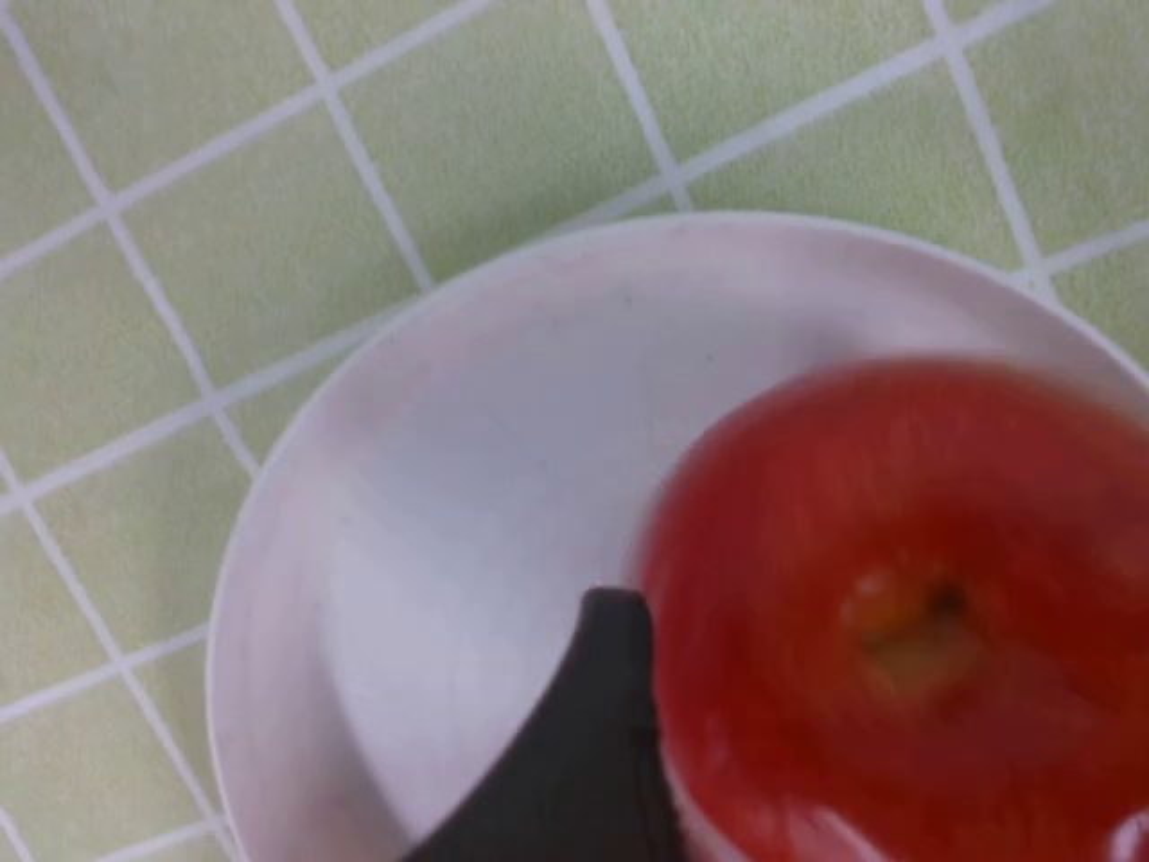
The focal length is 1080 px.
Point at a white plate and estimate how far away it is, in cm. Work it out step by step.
Position in the image: (464, 480)
Edge pixels: (210, 696), (953, 255)
Apparent size = √((953 - 210)² + (696 - 255)²) = 864 px
Real size ≈ 15.3 cm
Distance = focal length · real size / apparent size = 1080 · 15.3 / 864 = 19.1 cm
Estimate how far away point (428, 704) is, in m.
0.220
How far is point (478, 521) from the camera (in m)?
0.208
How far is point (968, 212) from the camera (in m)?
0.182
